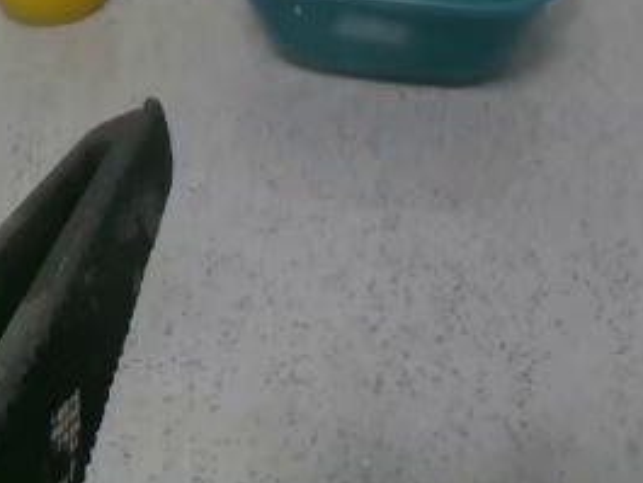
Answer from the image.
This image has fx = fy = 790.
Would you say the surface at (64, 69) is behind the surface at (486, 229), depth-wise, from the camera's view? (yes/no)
Yes.
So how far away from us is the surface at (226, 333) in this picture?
14.6 inches.
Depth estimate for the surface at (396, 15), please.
16.5 inches.
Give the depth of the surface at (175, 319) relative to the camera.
14.8 inches.
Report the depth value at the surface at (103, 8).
21.1 inches.
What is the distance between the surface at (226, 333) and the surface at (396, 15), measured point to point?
7.5 inches.
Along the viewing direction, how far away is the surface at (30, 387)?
3.2 inches.
